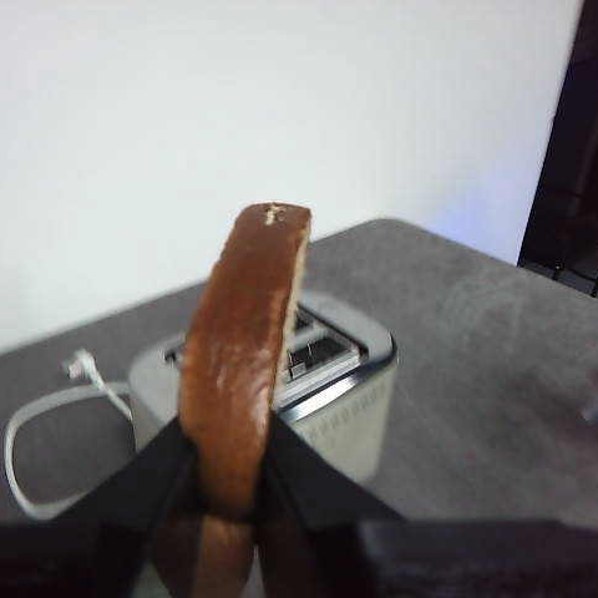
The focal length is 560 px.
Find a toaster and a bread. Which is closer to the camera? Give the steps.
Toaster: at (336, 385), depth ≈ 49.9 cm
Bread: at (243, 323), depth ≈ 10.0 cm
Compare the depths: 10.0 < 49.9
Closer: bread
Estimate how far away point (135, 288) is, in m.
0.970
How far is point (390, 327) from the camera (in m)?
0.896
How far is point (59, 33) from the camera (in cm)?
71.6
